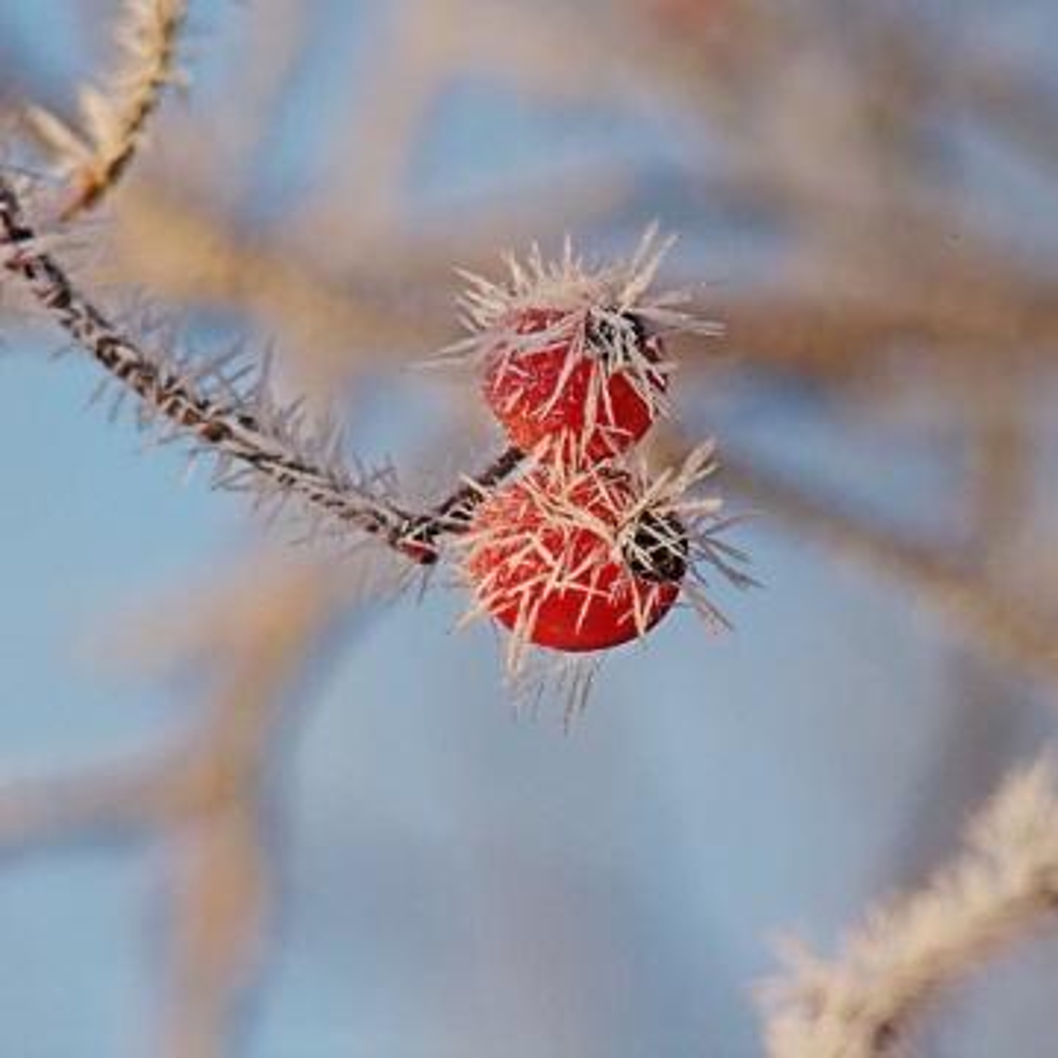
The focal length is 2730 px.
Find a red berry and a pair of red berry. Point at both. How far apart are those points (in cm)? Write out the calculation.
Red berry: at (574, 559), depth ≈ 15.6 cm
Pair of red berry: at (577, 459), depth ≈ 15.7 cm
Gap in the image plane ≈ 0.6 cm
Depth gap = 15.7 − 15.6 = 0.1 cm
Total distance = √(gap in the image plane² + depth gap²) = √(0.6² + 0.1²) = 0.6 cm
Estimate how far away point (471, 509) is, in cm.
16.0
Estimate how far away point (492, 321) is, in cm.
15.6
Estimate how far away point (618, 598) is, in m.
0.157
